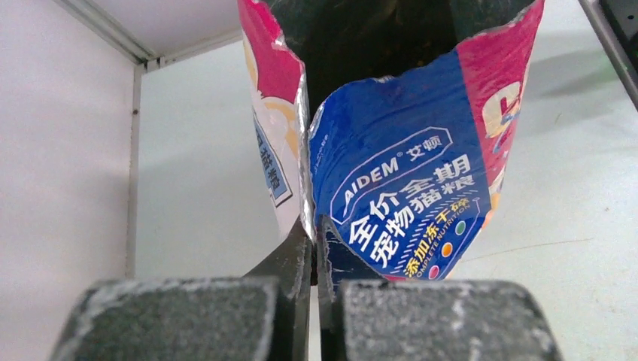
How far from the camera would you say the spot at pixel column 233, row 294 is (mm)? 33 mm
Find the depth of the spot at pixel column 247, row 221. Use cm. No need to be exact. 47 cm
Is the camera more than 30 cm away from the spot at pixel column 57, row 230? yes
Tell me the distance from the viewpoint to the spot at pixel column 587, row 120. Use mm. 387 mm
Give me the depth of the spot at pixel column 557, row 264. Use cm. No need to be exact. 35 cm
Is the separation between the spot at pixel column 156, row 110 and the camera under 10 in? no
